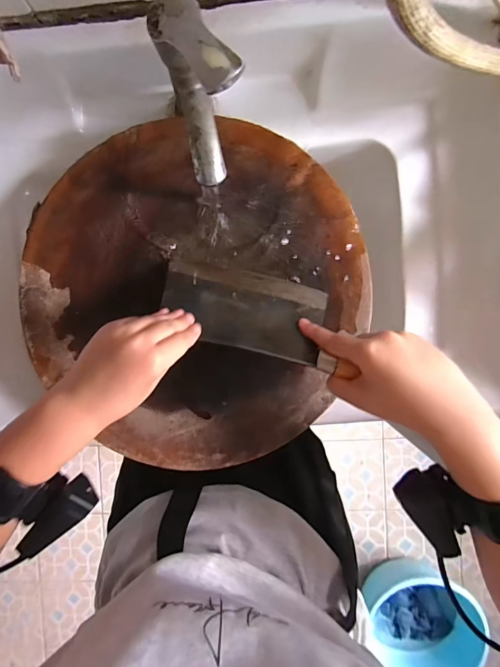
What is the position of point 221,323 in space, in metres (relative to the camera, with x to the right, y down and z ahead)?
(-0.032, -0.013, 0.357)

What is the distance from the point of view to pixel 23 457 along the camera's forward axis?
26.6 centimetres

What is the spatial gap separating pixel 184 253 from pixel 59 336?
16.8cm

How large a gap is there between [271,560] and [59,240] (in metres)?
0.39

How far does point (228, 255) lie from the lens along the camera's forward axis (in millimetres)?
403

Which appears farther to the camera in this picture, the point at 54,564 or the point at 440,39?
the point at 54,564

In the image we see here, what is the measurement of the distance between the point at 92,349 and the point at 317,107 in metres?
0.39

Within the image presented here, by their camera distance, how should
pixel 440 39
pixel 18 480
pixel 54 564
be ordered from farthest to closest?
pixel 54 564, pixel 18 480, pixel 440 39

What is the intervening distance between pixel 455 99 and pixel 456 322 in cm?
25.7

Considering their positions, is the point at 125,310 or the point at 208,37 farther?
the point at 125,310

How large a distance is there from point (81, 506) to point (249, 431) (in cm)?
18.0

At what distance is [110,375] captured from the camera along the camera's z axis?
0.870 ft

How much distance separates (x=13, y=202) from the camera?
1.362ft

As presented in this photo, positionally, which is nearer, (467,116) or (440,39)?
(440,39)

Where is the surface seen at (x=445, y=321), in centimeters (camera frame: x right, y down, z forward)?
(23.0, -2.1, 48.0)

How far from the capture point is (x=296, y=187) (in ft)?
1.32

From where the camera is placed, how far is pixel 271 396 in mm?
414

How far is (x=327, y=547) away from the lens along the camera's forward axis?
1.368ft

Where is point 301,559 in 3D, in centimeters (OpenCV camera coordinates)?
(4.4, 21.7, 39.7)

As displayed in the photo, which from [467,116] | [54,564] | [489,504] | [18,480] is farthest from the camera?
[54,564]

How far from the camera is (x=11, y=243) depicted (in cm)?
43.1

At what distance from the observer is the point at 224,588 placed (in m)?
0.33

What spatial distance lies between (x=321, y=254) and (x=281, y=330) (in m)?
0.11
